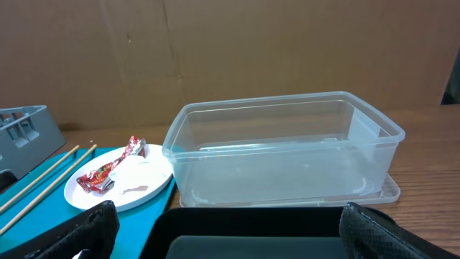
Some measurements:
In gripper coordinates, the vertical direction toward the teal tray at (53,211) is down.
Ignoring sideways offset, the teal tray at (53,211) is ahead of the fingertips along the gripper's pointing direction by 207mm.
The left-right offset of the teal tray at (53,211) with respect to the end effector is 280mm to the left.
